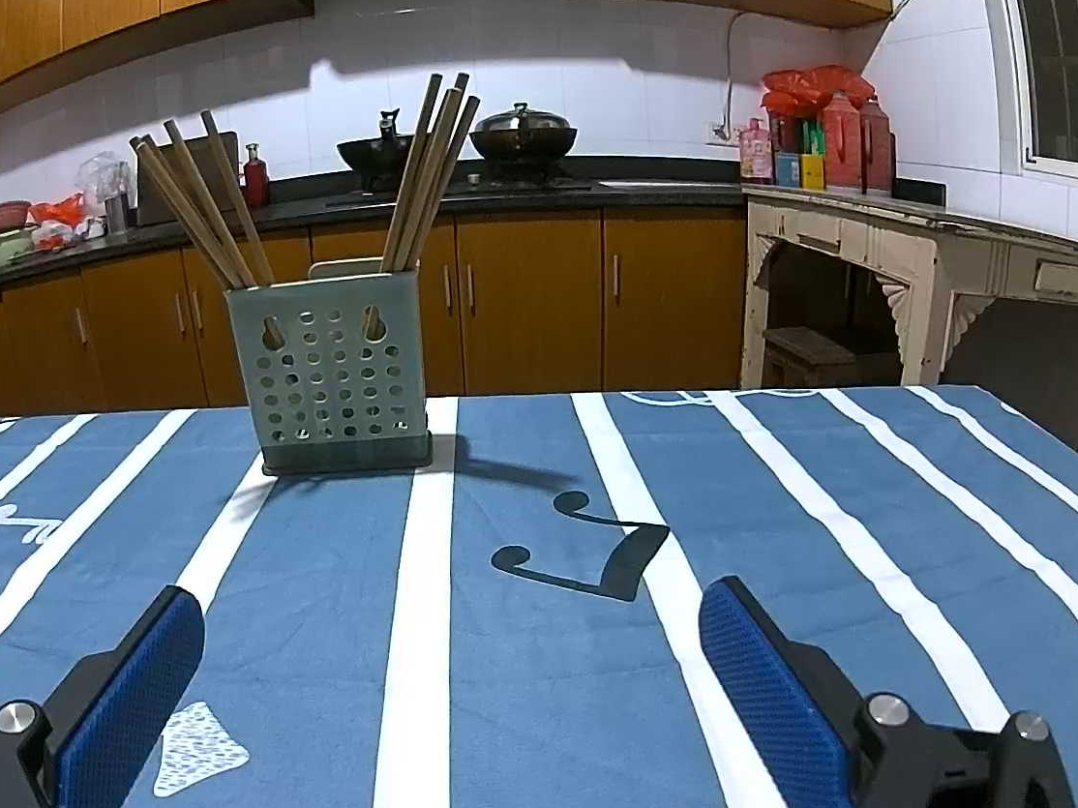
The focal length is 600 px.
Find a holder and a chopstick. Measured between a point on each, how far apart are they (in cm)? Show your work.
Holder: at (338, 401), depth ≈ 42.5 cm
Chopstick: at (407, 182), depth ≈ 35.1 cm
Gap in the image plane ≈ 14.5 cm
Depth gap = 42.5 − 35.1 = 7.4 cm
Distance = √(gap in the image plane² + depth gap²) = √(14.5² + 7.4²) = 16.3 cm
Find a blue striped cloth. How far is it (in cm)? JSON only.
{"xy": [445, 789], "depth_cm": 19.7}
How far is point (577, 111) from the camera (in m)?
1.872
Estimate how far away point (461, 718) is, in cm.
23.0
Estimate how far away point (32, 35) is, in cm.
141.1
